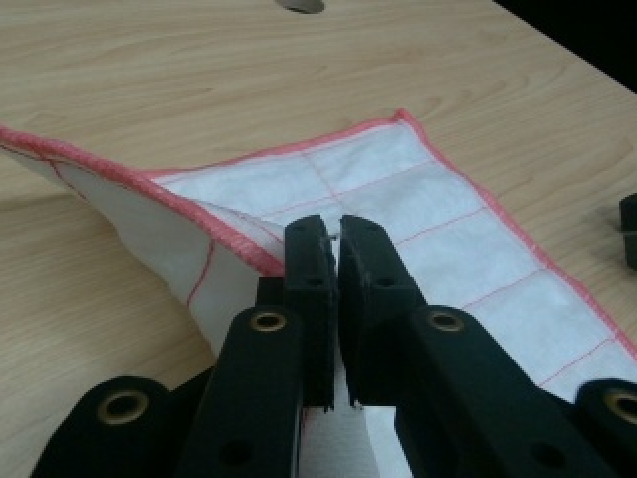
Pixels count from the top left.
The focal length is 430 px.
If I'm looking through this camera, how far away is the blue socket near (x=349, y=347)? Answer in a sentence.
I can't tell, because I don't see any blue socket.

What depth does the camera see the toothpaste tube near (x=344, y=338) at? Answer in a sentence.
I can't tell, because I don't see any toothpaste tube.

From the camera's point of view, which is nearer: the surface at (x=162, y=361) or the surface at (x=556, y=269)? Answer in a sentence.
In the comparison between the surface at (x=162, y=361) and the surface at (x=556, y=269), the closer to the camera is the surface at (x=162, y=361).

